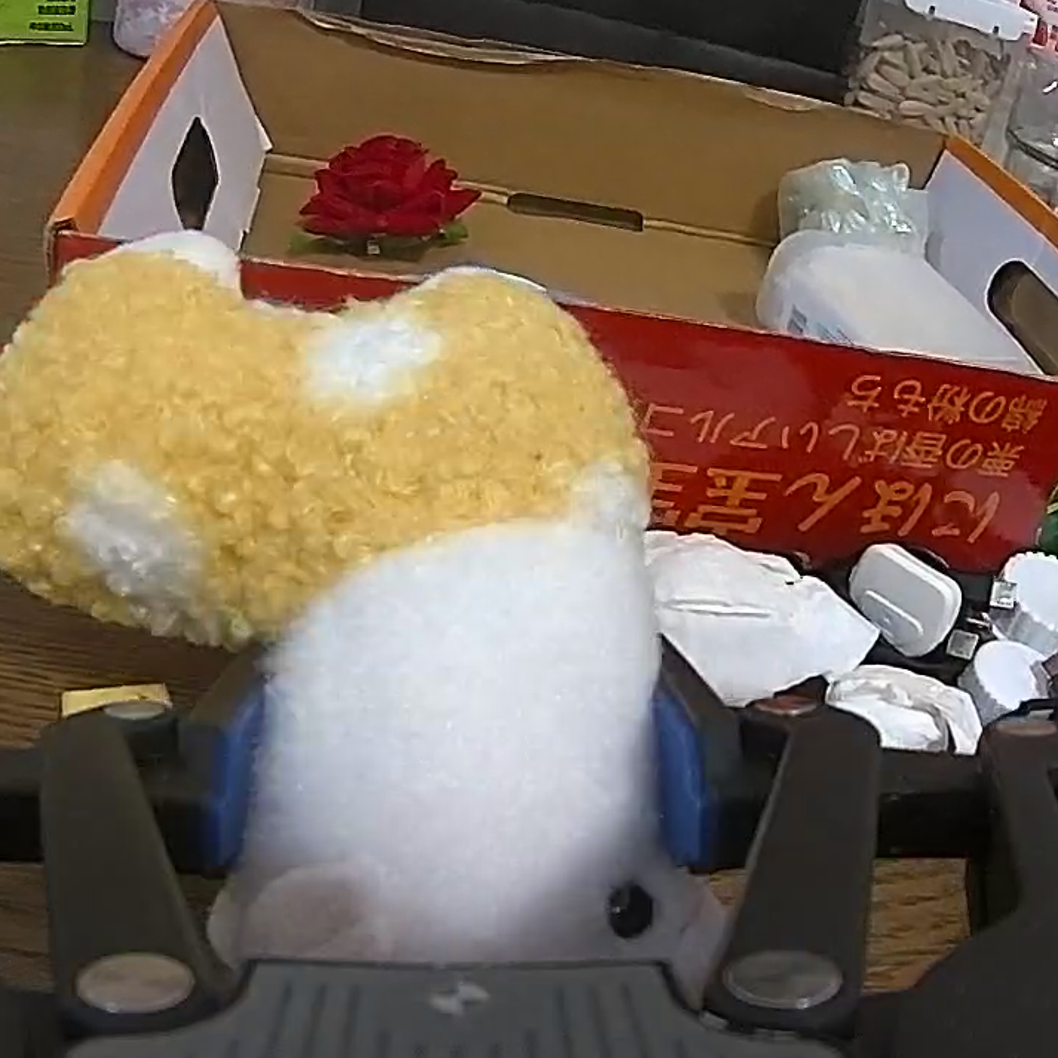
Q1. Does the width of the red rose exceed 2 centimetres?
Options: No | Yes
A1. Yes

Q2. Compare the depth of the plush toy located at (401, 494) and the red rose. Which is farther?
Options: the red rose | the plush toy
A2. the red rose

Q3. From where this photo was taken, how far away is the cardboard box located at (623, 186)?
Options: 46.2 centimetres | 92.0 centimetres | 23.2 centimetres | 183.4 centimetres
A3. 46.2 centimetres

